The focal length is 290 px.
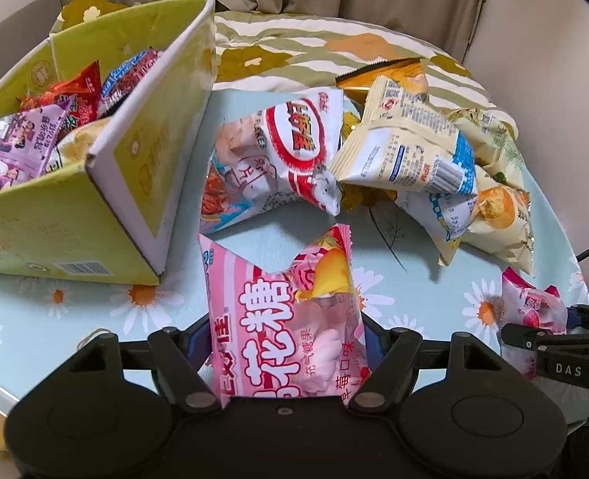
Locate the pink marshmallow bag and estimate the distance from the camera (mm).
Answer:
[279, 313], 117 mm

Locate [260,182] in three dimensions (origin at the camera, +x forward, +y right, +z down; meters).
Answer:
(0.188, -0.022, -0.038)

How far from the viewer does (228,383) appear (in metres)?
0.11

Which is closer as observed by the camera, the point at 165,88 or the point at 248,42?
the point at 165,88

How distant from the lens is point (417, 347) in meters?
0.09

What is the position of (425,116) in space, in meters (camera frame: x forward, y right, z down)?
(0.168, 0.089, -0.084)

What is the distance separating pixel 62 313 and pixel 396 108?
30.1 centimetres

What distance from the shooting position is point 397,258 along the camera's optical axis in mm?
223

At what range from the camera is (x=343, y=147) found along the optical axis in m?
0.17

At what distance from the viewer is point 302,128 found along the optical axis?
0.18m

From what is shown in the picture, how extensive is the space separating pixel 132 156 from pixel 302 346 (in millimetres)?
119

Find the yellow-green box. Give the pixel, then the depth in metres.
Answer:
(60, 216), 0.107 metres

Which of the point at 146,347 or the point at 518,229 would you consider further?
the point at 518,229

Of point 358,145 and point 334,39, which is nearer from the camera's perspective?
point 358,145

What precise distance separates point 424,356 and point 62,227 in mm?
178

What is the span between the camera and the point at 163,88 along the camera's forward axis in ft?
0.46

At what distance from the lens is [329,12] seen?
1.02m

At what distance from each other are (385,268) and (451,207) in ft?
0.24

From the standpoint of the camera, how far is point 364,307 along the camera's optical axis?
7.92 inches
